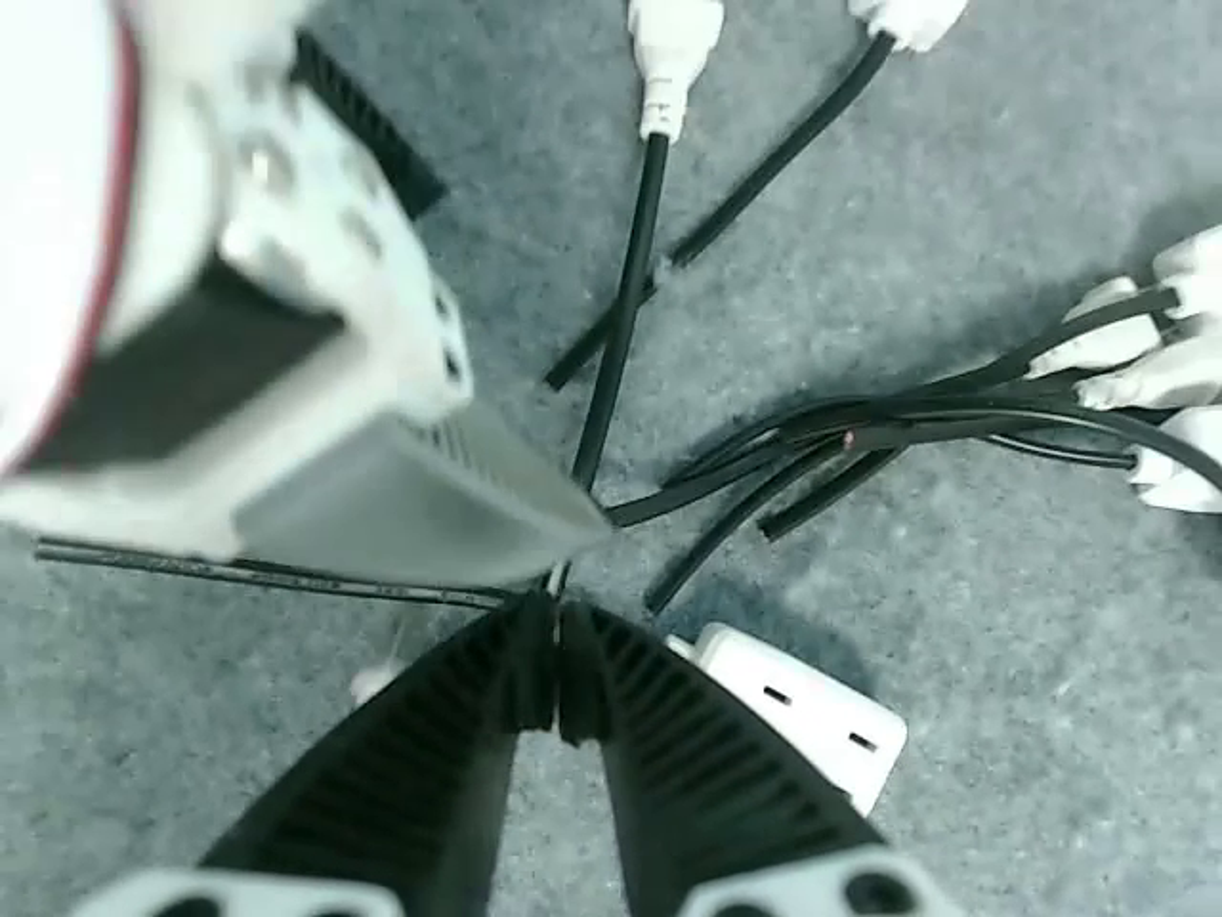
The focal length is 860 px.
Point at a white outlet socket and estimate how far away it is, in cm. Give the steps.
Pixel: (793, 709)
Opposite edges: (716, 623), (889, 773)
Span in the image = sqrt((889 - 716)^2 + (773 - 623)^2) = 229 px
Real span ≈ 4.9 cm
Distance = focal length * real span / span in the image = 860 * 4.9 / 229 = 18.4 cm
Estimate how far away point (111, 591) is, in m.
0.189
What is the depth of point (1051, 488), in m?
0.227
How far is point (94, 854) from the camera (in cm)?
18.1
